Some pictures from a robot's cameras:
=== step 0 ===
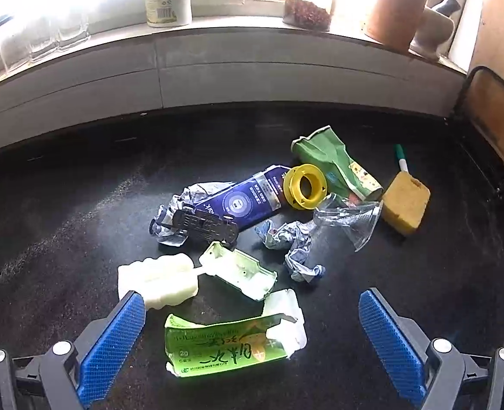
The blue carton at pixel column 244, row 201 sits 12.6in from the camera.
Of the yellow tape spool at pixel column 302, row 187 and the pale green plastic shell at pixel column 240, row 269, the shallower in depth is the pale green plastic shell.
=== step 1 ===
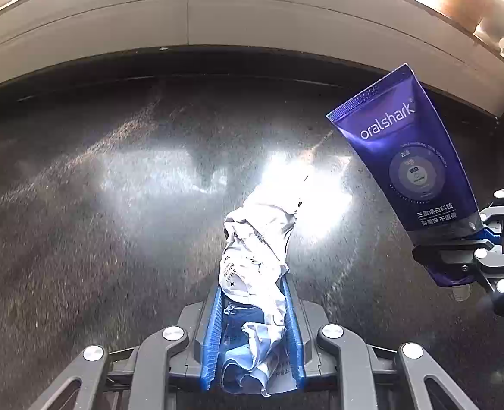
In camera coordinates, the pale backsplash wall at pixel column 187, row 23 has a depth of 10.5in.
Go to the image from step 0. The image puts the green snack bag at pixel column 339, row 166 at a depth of 13.5in.
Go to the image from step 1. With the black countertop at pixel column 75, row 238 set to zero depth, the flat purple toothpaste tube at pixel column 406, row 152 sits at -2.3in.
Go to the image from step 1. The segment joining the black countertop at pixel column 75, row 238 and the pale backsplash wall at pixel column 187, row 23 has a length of 10.8in.
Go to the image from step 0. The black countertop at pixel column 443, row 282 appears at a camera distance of 11.2in.
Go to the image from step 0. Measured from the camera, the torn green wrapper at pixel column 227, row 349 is 8.3in away.
